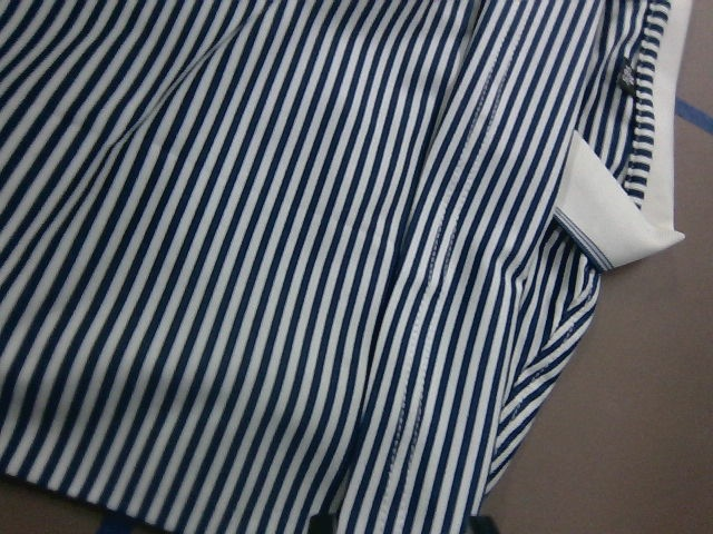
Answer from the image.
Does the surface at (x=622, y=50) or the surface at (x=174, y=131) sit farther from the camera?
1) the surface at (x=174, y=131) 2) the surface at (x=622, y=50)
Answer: 2
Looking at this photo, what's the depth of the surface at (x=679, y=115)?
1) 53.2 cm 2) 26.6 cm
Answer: 2
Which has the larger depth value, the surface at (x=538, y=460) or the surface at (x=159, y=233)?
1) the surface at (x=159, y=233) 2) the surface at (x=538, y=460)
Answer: 2
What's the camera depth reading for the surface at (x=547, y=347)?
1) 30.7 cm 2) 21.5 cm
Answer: 2
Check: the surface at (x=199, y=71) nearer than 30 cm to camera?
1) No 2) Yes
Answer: 2
